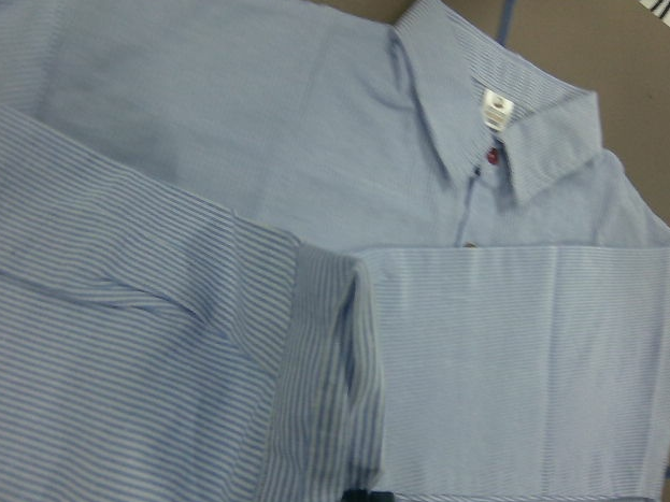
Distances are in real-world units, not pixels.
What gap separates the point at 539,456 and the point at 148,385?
27.0cm

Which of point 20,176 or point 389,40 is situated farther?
point 389,40

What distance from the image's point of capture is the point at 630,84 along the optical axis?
16.94 inches

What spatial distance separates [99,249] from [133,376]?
0.190ft

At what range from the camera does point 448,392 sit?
312 mm

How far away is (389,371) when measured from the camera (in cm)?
29.1

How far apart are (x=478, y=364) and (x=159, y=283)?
0.21 metres

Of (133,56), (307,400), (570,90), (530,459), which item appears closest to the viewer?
(307,400)

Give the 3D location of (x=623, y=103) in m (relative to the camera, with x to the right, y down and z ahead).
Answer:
(0.244, -0.125, 0.424)

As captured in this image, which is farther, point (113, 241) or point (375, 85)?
point (375, 85)

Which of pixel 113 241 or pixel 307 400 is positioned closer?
pixel 307 400

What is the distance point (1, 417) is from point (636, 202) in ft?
1.51

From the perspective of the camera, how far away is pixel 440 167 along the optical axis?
32.2 cm

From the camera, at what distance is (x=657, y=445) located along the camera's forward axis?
417mm

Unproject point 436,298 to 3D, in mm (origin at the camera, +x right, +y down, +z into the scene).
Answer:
(63, 30, 312)

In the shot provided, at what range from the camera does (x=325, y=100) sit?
0.936ft

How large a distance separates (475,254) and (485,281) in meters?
0.02

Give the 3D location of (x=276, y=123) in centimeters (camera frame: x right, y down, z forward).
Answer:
(-3.1, -6.9, 27.0)

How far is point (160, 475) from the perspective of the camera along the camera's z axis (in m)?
0.22

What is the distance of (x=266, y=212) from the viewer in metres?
0.26

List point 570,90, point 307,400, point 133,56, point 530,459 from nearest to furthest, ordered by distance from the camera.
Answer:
point 307,400 < point 133,56 < point 530,459 < point 570,90

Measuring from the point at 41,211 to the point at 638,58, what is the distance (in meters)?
0.48

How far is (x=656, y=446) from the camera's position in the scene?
16.36 inches
